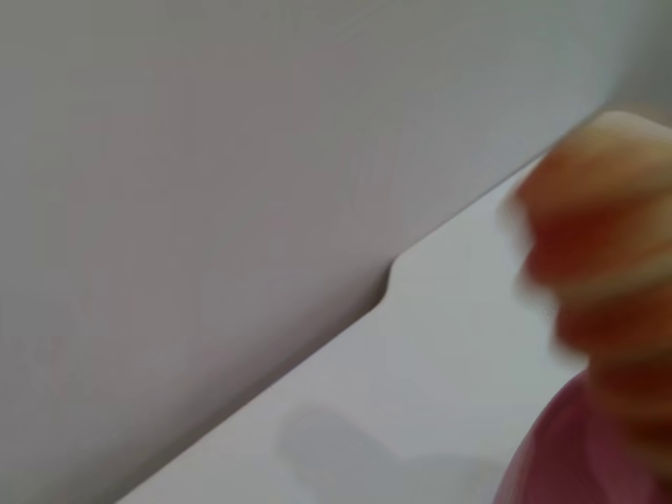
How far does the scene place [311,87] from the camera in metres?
0.322

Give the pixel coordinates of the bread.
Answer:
(599,263)

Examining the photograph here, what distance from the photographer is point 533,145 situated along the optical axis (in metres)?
0.591

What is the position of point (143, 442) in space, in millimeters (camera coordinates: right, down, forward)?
(-105, 106, 363)

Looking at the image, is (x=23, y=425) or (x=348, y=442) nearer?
(x=23, y=425)

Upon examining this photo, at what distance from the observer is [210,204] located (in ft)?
1.013

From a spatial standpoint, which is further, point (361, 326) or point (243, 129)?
point (361, 326)

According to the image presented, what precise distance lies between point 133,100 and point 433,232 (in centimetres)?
31.3

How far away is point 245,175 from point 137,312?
0.084 meters

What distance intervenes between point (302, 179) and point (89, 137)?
134 mm

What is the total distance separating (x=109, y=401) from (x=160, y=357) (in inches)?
1.27

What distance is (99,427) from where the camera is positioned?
1.081 feet

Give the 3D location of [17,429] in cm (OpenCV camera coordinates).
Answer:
(-13.9, 7.9, 28.9)

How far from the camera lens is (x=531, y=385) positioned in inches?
15.73

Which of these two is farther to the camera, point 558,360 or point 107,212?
point 558,360

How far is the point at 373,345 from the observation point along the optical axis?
41.8 cm

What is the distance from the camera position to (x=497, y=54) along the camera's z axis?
1.477 feet

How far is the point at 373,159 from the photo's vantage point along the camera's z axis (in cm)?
39.7
